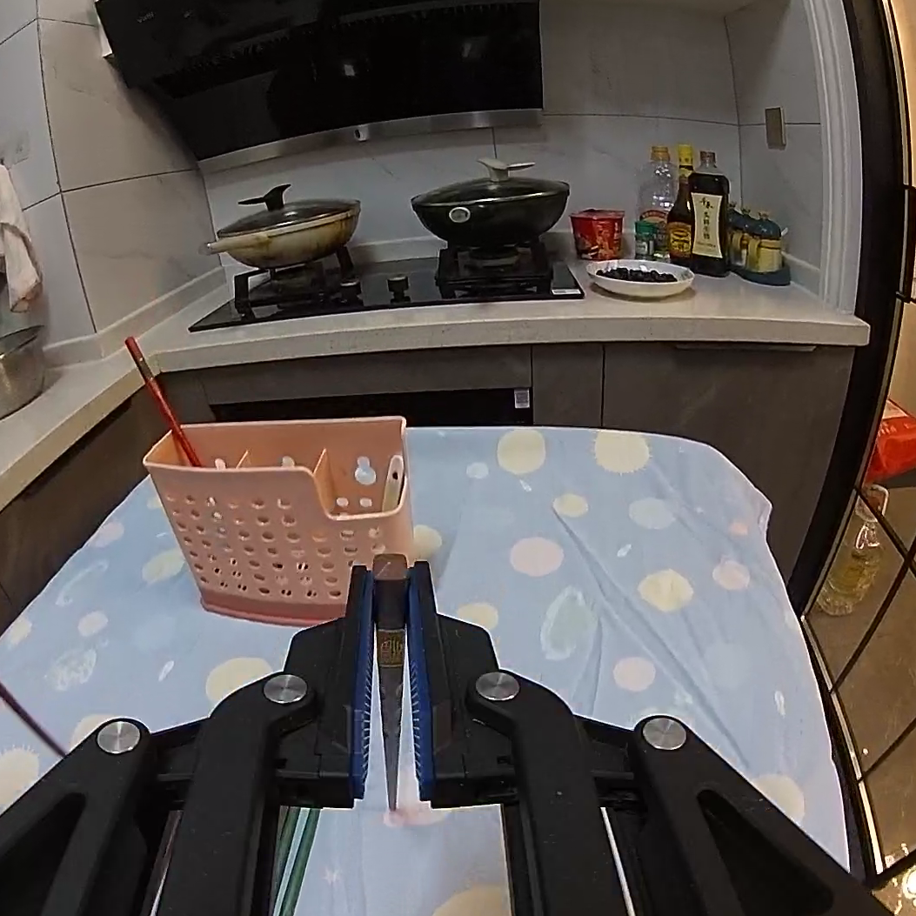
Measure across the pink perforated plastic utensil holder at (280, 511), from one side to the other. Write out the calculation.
Actual size ≈ 15.6 cm
Opposite edges: (275, 422), (283, 622)
Size in pixels = √((283 - 275)² + (622 - 422)²) = 200 px
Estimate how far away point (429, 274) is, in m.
1.104
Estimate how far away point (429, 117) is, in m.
1.097
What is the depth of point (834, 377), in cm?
72.4
